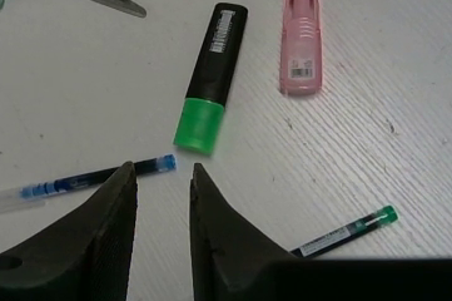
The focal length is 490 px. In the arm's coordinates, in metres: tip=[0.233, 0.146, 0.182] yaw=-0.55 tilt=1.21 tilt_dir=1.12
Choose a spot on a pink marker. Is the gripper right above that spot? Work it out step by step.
Pink marker: pixel (301, 40)
Spot straight below the gripper: (237, 229)
Offset right in the image ≈ 0.046 m
Offset up in the image ≈ 0.117 m
Image right, in the arm's axes = (cos(yaw), sin(yaw)) = (cos(-0.55), sin(-0.55)) = (0.853, -0.523)
Image up, in the arm's axes = (-sin(yaw), cos(yaw)) = (0.523, 0.853)
Move = offset right × image right + offset up × image up = 0.046 × (0.853, -0.523) + 0.117 × (0.523, 0.853) = (0.100, 0.076) m
New position = tip + move = (0.233, 0.146) + (0.100, 0.076) = (0.333, 0.222) m
Distance to move = √(0.100² + 0.076²) = 0.126 m
Lined up (within 0.02 m)? 0.126 ≥ 0.02, so no
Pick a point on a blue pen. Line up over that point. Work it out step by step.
Blue pen: pixel (25, 197)
Spot straight below the gripper: (237, 229)
Offset right in the image ≈ -0.151 m
Offset up in the image ≈ 0.024 m
Image right, in the arm's axes = (cos(yaw), sin(yaw)) = (cos(-0.55), sin(-0.55)) = (0.853, -0.523)
Image up, in the arm's axes = (-sin(yaw), cos(yaw)) = (0.523, 0.853)
Move = offset right × image right + offset up × image up = -0.151 × (0.853, -0.523) + 0.024 × (0.523, 0.853) = (-0.116, 0.099) m
New position = tip + move = (0.233, 0.146) + (-0.116, 0.099) = (0.117, 0.245) m
Distance to move = √((-0.116)² + 0.099²) = 0.153 m
Lined up to begin with (within 0.02 m)? 0.153 ≥ 0.02, so no
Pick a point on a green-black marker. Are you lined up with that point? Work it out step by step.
Green-black marker: pixel (209, 88)
Spot straight below the gripper: (237, 229)
Offset right in the image ≈ -0.015 m
Offset up in the image ≈ 0.089 m
Image right, in the arm's axes = (cos(yaw), sin(yaw)) = (cos(-0.55), sin(-0.55)) = (0.853, -0.523)
Image up, in the arm's axes = (-sin(yaw), cos(yaw)) = (0.523, 0.853)
Move = offset right × image right + offset up × image up = -0.015 × (0.853, -0.523) + 0.089 × (0.523, 0.853) = (0.034, 0.084) m
New position = tip + move = (0.233, 0.146) + (0.034, 0.084) = (0.267, 0.230) m
Distance to move = √(0.034² + 0.084²) = 0.091 m
Lined up (within 0.02 m)? 0.091 ≥ 0.02, so no
